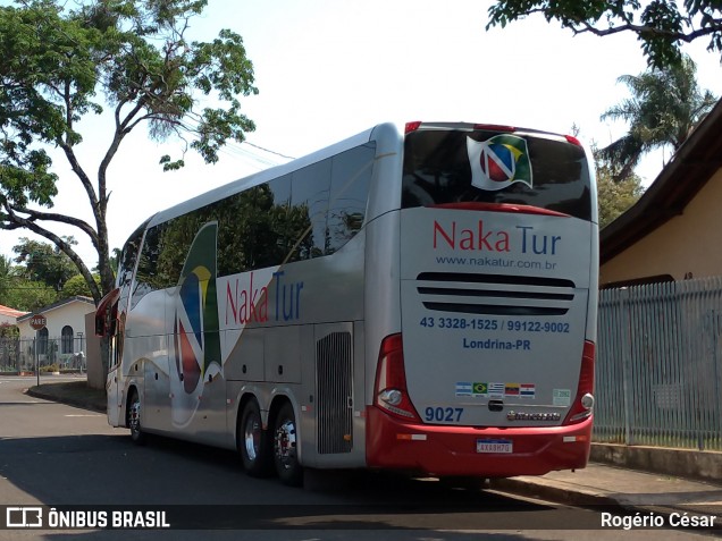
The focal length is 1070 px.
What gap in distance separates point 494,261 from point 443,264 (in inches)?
22.2

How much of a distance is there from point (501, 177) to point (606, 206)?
35.5 m

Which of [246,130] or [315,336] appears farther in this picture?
[246,130]

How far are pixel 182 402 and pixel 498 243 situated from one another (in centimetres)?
781

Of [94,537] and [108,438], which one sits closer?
[94,537]

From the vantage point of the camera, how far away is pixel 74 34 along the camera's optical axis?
1182 inches

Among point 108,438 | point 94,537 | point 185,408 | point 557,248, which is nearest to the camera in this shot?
point 94,537

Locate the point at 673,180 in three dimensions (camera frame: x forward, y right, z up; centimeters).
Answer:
(1803, 528, 151)

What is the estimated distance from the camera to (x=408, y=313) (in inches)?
432

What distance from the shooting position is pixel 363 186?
1154 cm

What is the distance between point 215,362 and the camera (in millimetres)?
15836

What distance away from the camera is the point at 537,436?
444 inches

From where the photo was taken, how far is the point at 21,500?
11.8 meters

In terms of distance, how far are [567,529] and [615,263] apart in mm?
11094

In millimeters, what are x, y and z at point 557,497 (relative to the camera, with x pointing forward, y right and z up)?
(12273, 2264, -2610)

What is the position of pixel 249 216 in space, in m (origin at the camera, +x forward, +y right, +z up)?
(14.74, -1.54, 0.75)

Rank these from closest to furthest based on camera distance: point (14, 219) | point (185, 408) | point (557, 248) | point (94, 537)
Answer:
point (94, 537) → point (557, 248) → point (185, 408) → point (14, 219)

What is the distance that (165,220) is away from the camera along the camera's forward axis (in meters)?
18.5

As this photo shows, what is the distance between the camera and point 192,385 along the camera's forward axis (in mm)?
16781

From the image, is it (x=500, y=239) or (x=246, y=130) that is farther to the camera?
(x=246, y=130)

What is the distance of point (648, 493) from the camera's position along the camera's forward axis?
11859 millimetres

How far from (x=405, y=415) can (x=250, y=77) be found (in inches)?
916

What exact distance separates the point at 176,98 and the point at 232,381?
1867 cm
